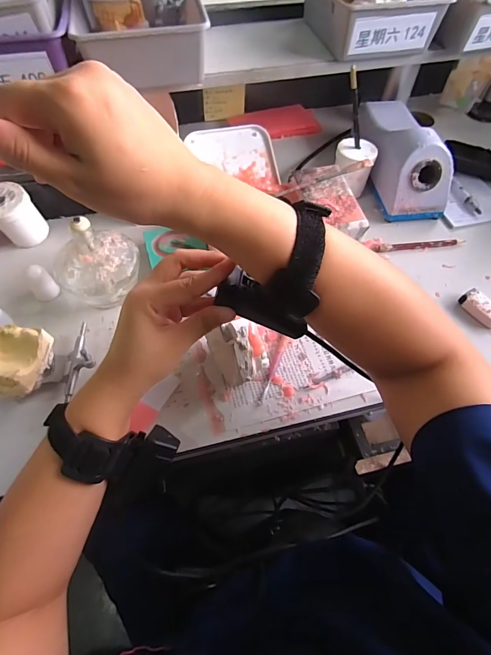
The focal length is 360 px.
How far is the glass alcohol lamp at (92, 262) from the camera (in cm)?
39.8
